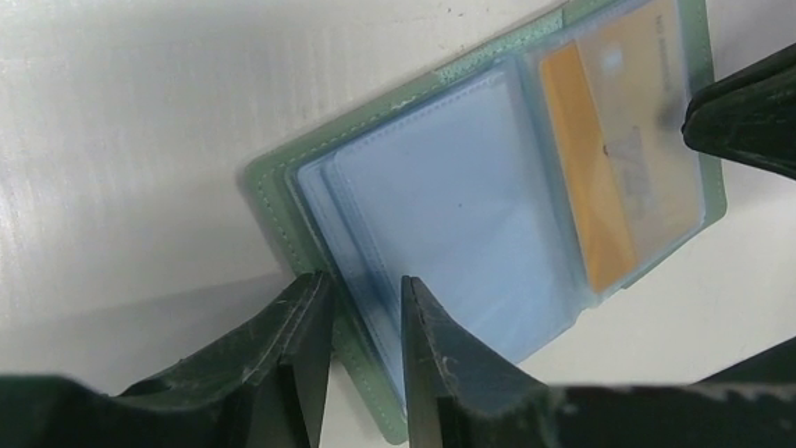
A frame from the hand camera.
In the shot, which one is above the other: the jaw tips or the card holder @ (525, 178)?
The card holder @ (525, 178) appears above the jaw tips in the shot.
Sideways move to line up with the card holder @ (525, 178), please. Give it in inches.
Lining my fingers up with the card holder @ (525, 178) takes a sideways move of 1.9 in right.
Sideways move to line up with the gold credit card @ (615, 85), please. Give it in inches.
Lining my fingers up with the gold credit card @ (615, 85) takes a sideways move of 3.1 in right.
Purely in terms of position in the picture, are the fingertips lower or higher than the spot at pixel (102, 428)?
In the picture, the fingertips appear higher than the spot at pixel (102, 428).
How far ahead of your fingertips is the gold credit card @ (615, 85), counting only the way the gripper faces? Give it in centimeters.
The approach-axis offset between the TCP and the gold credit card @ (615, 85) is 6.3 cm.
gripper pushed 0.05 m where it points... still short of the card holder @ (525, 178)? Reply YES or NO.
NO
